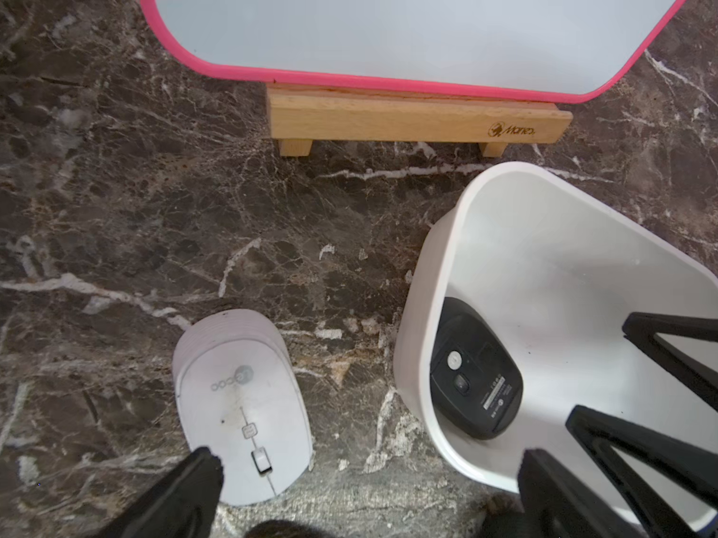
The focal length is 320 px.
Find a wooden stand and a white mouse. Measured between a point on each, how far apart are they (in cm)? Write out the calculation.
Wooden stand: at (311, 113), depth ~ 15.5 cm
White mouse: at (242, 412), depth ~ 15.8 cm
Difference across the image ~ 14.1 cm
Depth difference = 15.8 - 15.5 = 0.3 cm
Distance = sqrt(difference across the image**2 + depth difference**2) = sqrt(14.1**2 + 0.3**2) = 14.1 cm
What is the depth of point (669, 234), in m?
0.313
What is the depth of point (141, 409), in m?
0.171
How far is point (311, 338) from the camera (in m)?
0.202
